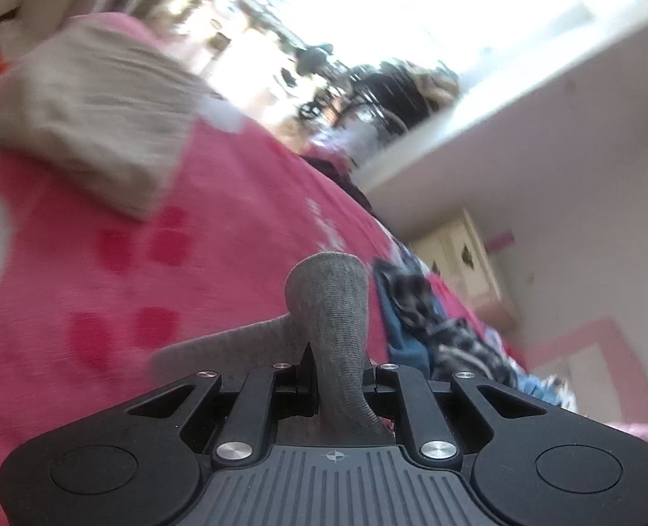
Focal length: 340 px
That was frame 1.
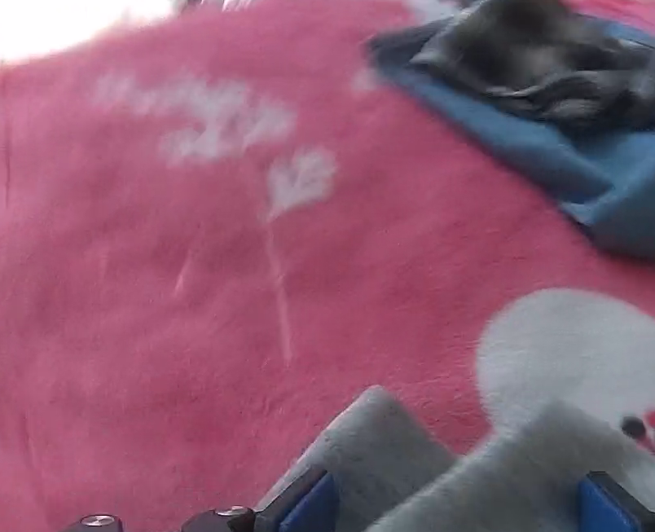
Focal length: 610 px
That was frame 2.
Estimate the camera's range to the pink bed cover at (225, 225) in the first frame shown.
41.3 cm
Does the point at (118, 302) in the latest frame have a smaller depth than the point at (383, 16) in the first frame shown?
Yes
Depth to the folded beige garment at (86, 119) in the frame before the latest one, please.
26.0 cm
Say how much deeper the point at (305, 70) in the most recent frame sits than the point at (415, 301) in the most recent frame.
12.7 cm
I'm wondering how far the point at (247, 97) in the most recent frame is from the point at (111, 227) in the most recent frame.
11.9 cm
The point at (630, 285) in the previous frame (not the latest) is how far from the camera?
118.2 cm
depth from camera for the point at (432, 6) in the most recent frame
46.1 cm
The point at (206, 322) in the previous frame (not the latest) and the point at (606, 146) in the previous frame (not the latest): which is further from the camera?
The point at (606, 146) in the previous frame (not the latest)
